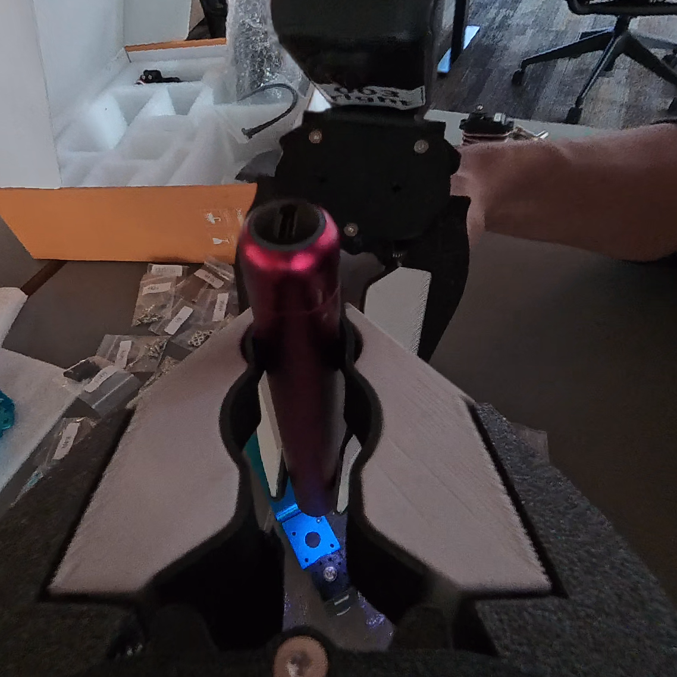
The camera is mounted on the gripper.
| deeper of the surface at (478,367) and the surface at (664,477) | surface at (478,367) |
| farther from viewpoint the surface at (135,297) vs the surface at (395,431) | surface at (135,297) |
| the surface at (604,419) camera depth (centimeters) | 33.8 |
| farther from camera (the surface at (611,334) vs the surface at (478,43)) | surface at (478,43) |
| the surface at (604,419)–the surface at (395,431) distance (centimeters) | 30.4 |
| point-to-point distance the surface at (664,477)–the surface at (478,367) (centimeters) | 13.2 |
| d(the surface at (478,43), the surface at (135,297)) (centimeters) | 273.7 |
